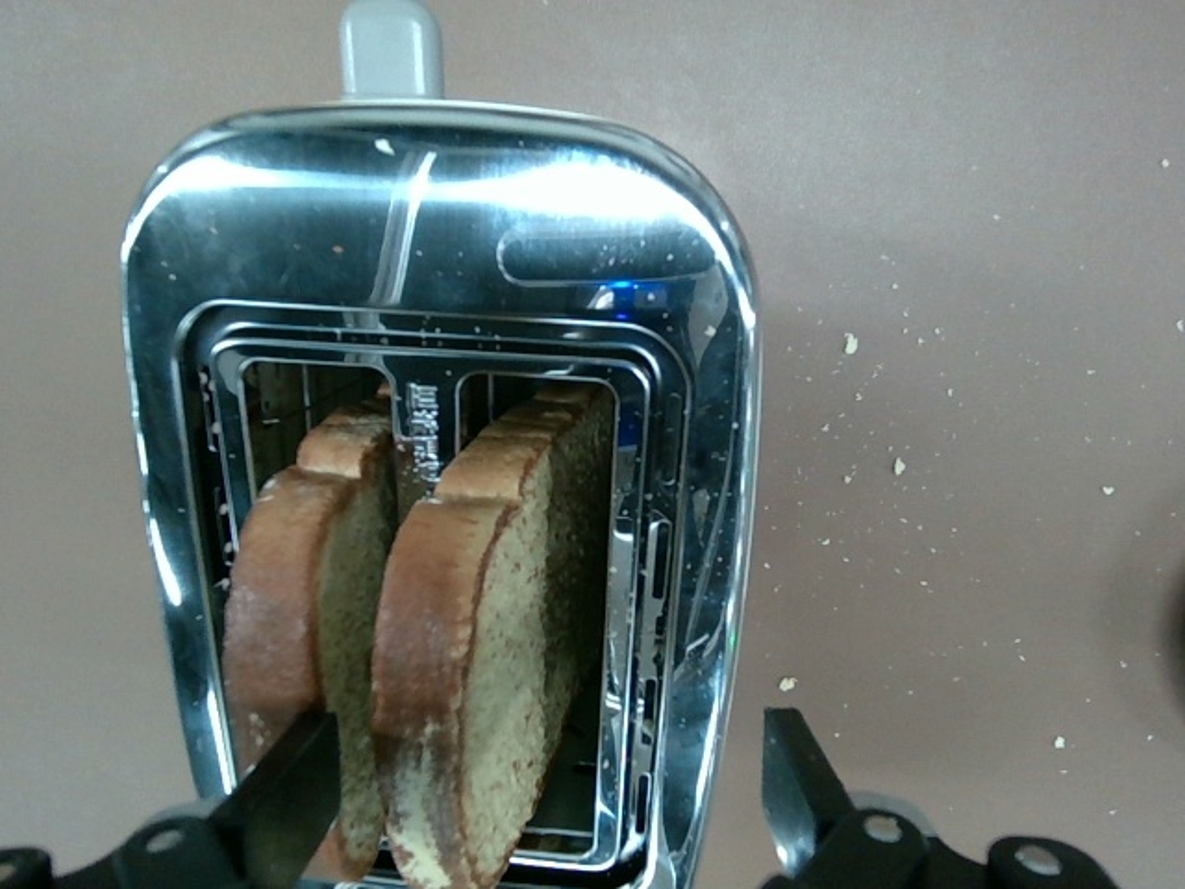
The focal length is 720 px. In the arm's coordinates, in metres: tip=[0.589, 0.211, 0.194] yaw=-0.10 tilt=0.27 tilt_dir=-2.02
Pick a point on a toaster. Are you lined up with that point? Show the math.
Toaster: pixel (445, 187)
Going straight down, the gripper lands at: (569, 651)
Error right in the picture ≈ -0.021 m
Error up in the picture ≈ 0.117 m
Picture right, in the arm's axes = (cos(yaw), sin(yaw)) = (cos(-0.10), sin(-0.10)) = (0.995, -0.100)
Picture up, in the arm's axes = (-sin(yaw), cos(yaw)) = (0.100, 0.995)
Move = error right * picture right + error up * picture up = -0.021 * (0.995, -0.100) + 0.117 * (0.100, 0.995) = (-0.009, 0.119) m
New position = tip + move = (0.589, 0.211) + (-0.009, 0.119) = (0.580, 0.330) m
Length of the move = sqrt((-0.009)^2 + 0.119^2) = 0.119 m
Lined up (within 0.02 m)? 0.119 >= 0.02, so no
